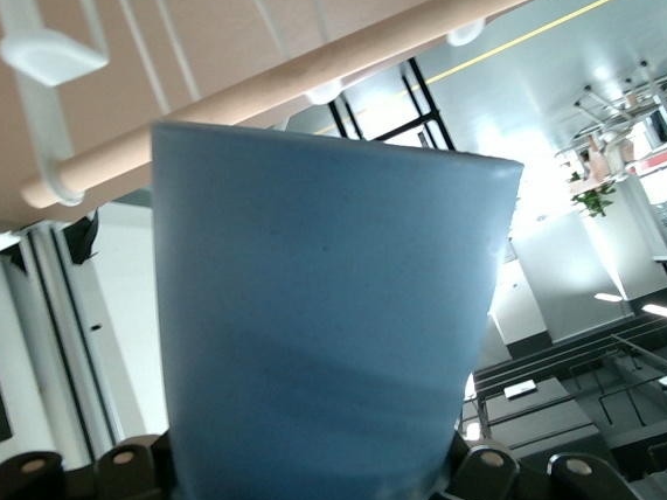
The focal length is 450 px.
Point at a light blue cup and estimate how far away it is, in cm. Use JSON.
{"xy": [326, 265], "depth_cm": 7.7}
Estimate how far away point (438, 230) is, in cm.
7.8
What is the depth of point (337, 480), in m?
0.093
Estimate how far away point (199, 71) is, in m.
0.435
